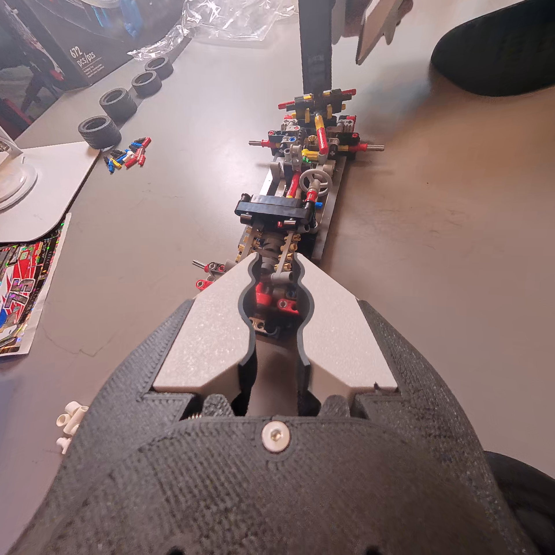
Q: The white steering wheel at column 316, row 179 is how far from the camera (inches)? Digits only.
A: 6.4
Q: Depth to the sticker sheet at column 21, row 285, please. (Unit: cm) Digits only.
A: 23.7
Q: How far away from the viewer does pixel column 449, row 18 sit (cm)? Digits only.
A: 31.4
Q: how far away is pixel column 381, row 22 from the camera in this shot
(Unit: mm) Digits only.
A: 178
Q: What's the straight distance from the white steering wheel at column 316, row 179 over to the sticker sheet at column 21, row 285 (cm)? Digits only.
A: 30.7
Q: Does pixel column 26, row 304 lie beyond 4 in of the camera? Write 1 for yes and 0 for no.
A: 1
